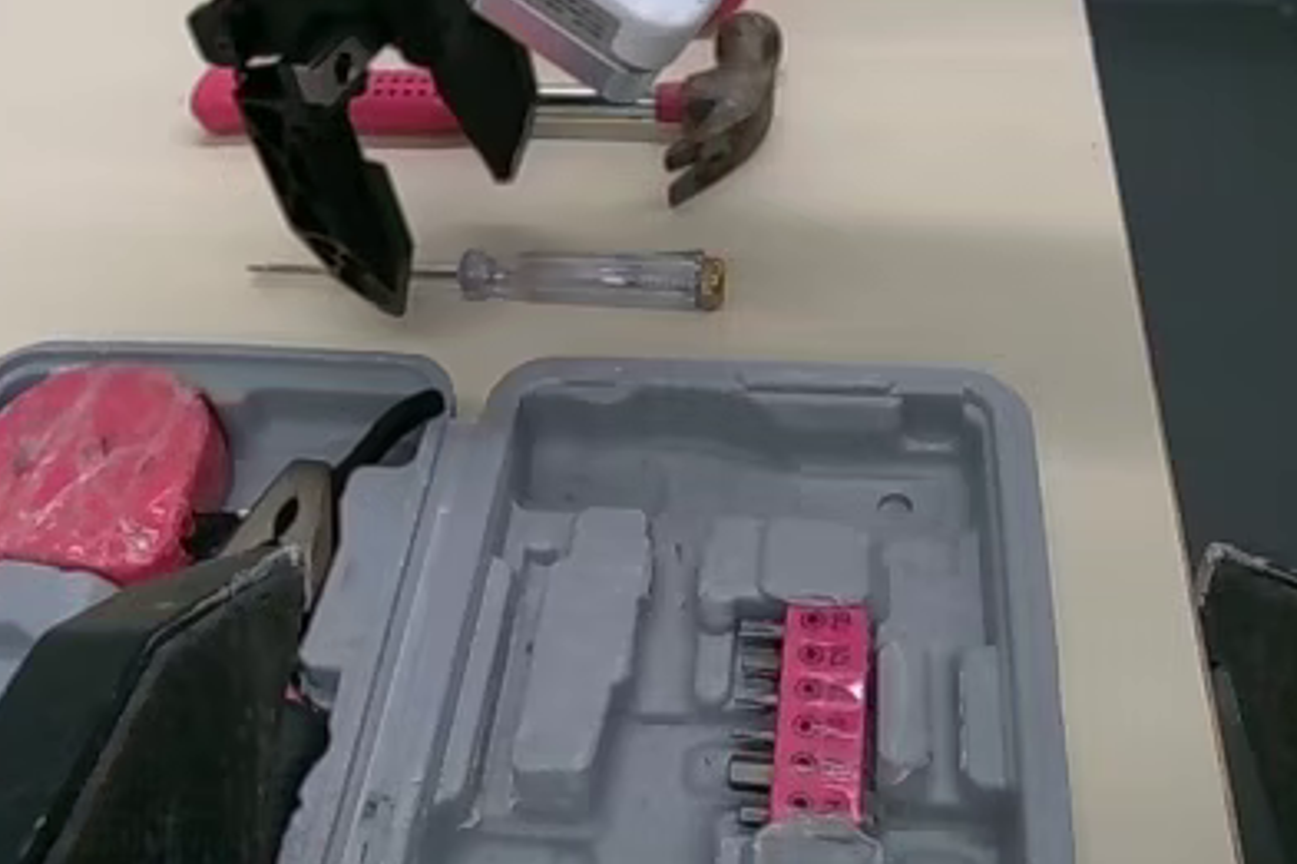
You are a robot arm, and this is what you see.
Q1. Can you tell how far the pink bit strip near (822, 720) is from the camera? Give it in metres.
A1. 0.235 metres.

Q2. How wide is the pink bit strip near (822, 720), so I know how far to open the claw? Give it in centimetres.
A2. 1.5 centimetres.

